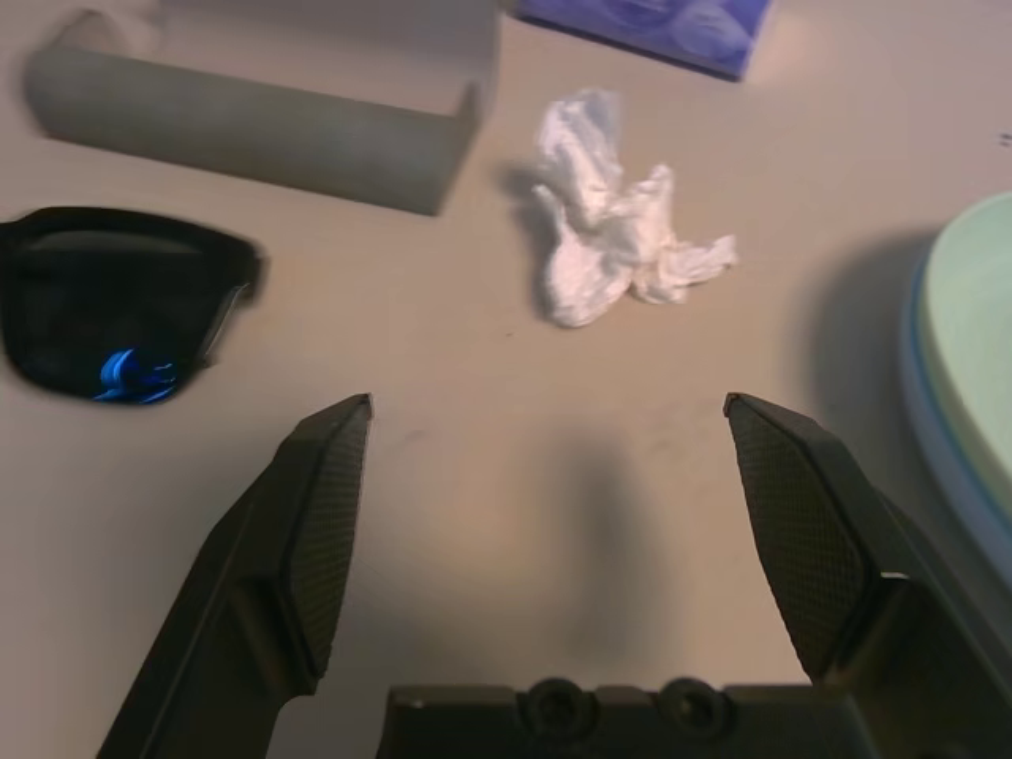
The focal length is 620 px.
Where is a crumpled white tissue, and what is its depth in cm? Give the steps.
Pixel: (615, 237)
Endpoints: (597, 91), (649, 302)
Size in pixels = √((649 − 597)² + (302 − 91)²) = 217 px
Actual size ≈ 7.3 cm
Depth = focal length × actual size / size in pixels = 620 × 7.3 / 217 = 20.9 cm
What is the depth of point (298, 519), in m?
0.085
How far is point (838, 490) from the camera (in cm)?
8.8
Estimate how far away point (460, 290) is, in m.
0.210
